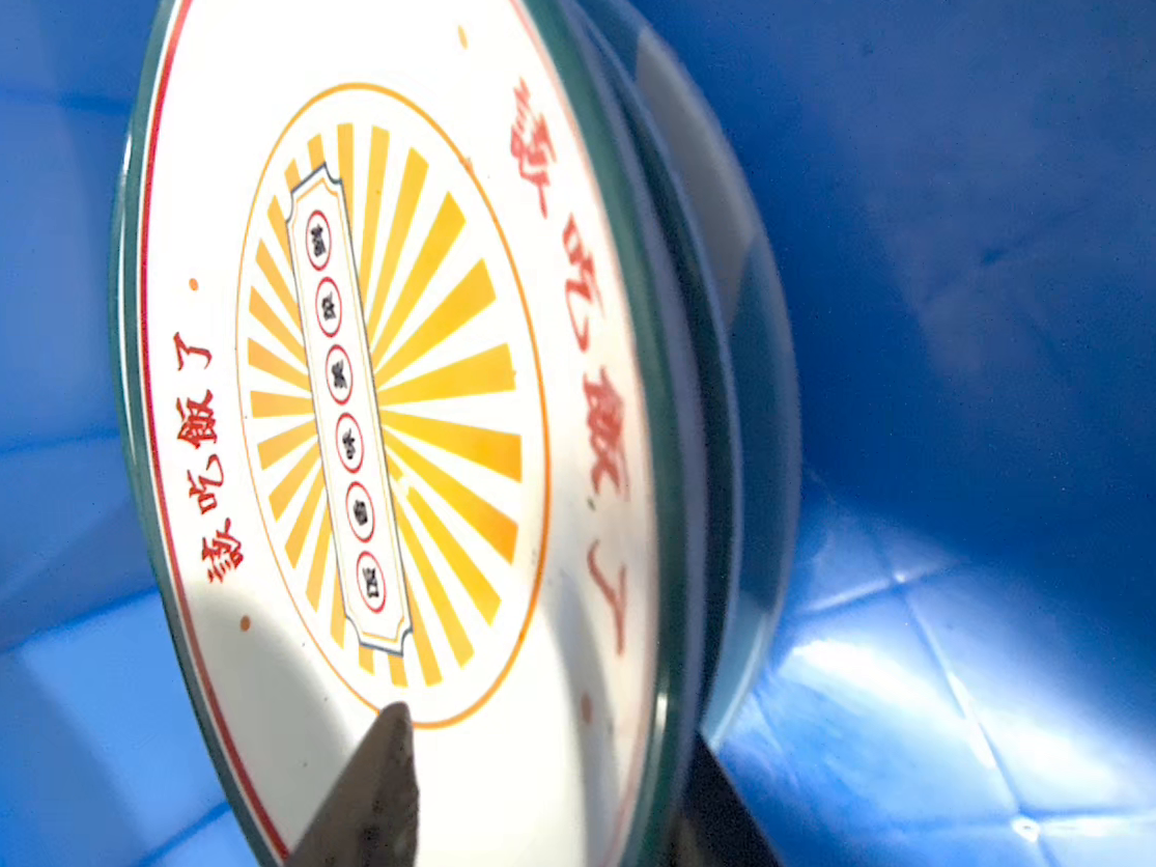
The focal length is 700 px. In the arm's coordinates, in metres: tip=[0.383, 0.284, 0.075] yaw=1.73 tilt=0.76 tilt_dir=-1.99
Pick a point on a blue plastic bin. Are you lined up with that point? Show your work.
Blue plastic bin: at (1112, 26)
Going straight down, the gripper lands at: (575, 704)
Gap right in the picture ≈ 0.058 m
Gap up in the picture ≈ 0.090 m
Picture right, in the arm's axes = (cos(yaw), sin(yaw)) = (cos(1.73), sin(1.73)) = (-0.159, 0.987)
Picture up, in the arm's axes = (-sin(yaw), cos(yaw)) = (-0.987, -0.159)
Move = gap right × picture right + gap up × picture up = 0.058 × (-0.159, 0.987) + 0.090 × (-0.987, -0.159) = (-0.098, 0.043) m
Goal = tip + move = (0.383, 0.284) + (-0.098, 0.043) = (0.285, 0.327) m
Length of the move = √((-0.098)² + 0.043²) = 0.107 m
Lined up (within 0.02 m)? 0.107 ≥ 0.02, so no
